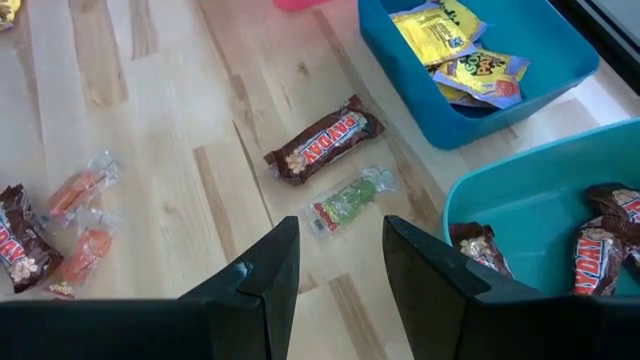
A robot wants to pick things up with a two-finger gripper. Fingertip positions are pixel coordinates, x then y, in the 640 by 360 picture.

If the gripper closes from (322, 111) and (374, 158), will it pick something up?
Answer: Yes

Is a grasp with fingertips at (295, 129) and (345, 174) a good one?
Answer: Yes

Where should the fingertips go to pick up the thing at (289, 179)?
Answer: [[307, 124], [344, 171]]

